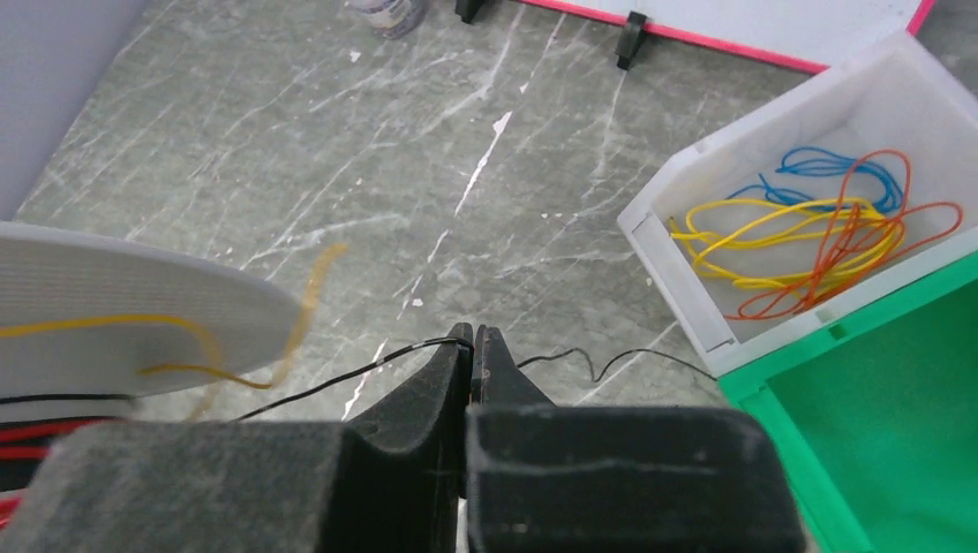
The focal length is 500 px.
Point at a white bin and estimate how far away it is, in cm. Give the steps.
Location: (887, 100)
Endpoints: (767, 104), (871, 301)
Size in pixels = sqrt((871 - 767)^2 + (301 - 104)^2) = 223 px
True size ≈ 12.0 cm
Distance from the camera = focal length * true size / size in pixels = 500 * 12.0 / 223 = 26.9 cm
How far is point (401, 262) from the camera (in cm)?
41.5
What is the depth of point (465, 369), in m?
0.107
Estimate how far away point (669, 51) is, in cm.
39.4
